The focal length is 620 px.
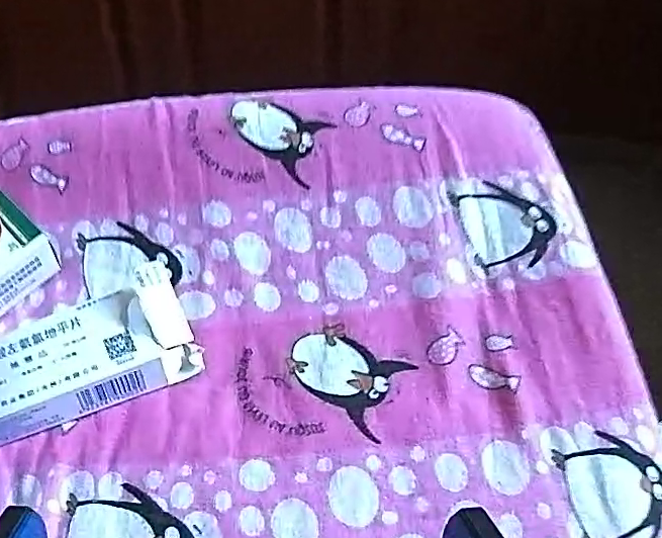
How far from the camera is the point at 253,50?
1162 mm

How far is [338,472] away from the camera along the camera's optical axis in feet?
0.756

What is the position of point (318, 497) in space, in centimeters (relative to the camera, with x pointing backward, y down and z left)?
(-22.2, 8.5, 0.3)

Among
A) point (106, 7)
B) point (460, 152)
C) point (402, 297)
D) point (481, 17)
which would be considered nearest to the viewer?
point (402, 297)

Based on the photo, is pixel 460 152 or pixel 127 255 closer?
pixel 127 255

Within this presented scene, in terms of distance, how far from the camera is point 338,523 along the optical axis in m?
0.214

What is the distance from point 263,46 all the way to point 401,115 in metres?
0.902

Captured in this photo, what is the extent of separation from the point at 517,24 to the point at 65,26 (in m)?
0.884

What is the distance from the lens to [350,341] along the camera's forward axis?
278mm

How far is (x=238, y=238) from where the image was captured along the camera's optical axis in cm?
31.1

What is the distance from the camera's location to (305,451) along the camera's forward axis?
0.778 feet

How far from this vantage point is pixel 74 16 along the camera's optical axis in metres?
1.053

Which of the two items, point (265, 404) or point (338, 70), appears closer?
point (265, 404)

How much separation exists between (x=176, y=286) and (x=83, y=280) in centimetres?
5.0

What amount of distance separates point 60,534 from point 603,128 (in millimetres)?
1446

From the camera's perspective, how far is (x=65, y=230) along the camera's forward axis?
0.311 meters

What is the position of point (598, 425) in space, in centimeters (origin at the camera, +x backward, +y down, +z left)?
(-24.3, 6.2, -11.6)

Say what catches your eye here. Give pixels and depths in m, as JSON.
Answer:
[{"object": "pink penguin tablecloth", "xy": [332, 448], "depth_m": 0.238}]
